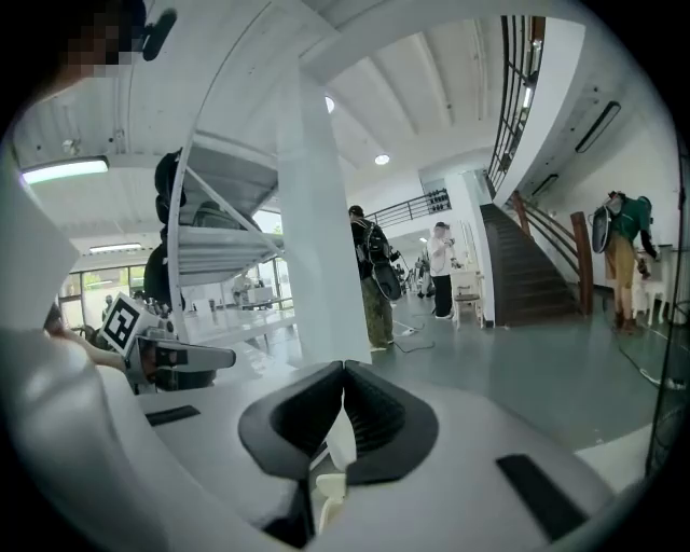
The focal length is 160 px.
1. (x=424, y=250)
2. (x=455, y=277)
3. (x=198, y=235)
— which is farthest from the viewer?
(x=424, y=250)

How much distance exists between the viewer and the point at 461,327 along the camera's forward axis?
6.524ft

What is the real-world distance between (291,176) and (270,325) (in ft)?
2.24

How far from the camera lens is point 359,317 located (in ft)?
2.45

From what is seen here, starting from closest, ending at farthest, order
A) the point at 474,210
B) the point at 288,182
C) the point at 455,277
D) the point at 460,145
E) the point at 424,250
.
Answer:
the point at 288,182, the point at 474,210, the point at 455,277, the point at 424,250, the point at 460,145

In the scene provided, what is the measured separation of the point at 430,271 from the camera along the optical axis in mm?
2648

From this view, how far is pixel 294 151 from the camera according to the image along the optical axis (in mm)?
624

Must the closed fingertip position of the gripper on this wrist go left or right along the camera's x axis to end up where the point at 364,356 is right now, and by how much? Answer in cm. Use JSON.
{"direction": "right", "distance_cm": 10.4}

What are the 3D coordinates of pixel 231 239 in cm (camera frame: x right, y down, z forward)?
(-52.4, -17.0, 64.6)

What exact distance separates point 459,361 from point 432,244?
200.0 cm

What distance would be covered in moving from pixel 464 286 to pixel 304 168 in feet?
8.81

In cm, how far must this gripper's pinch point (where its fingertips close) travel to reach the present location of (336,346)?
54.2

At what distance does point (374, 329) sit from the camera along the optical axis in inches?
74.47

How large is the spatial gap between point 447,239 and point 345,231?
8.260 ft

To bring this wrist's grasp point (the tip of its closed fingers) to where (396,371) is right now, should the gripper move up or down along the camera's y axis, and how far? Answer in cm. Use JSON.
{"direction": "down", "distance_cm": 82.1}

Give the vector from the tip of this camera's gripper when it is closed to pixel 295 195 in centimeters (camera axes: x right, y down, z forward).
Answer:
(-20.4, -40.1, 52.9)

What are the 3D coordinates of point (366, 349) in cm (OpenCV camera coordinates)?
(10.4, 36.4, 76.1)

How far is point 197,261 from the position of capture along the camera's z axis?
2.687ft

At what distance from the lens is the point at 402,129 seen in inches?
177.61

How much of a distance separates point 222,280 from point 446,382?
250.6cm

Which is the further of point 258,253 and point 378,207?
point 378,207

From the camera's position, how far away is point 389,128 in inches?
174.18

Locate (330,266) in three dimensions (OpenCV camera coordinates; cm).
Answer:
(-5.8, -3.9, 62.9)

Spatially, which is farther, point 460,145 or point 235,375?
point 460,145

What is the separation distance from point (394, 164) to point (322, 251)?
7616mm

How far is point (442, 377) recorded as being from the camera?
1.08 m

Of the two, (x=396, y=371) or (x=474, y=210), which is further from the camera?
(x=474, y=210)
